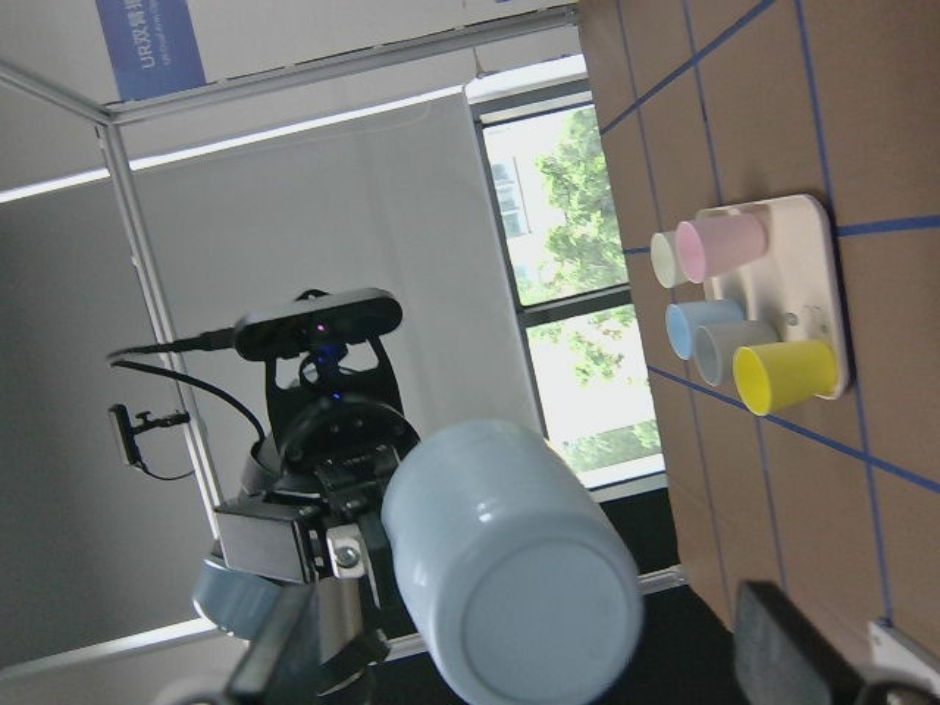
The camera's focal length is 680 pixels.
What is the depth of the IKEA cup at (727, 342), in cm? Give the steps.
Actual size ≈ 10.0 cm
Endpoints: (696, 366), (756, 321)
Size in pixels = √((756 - 696)² + (366 - 321)²) = 75 px
Depth = focal length × actual size / size in pixels = 680 × 10.0 / 75 = 90.7 cm
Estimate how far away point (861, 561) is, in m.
0.774
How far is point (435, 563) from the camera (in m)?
0.175
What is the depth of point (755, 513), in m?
1.046
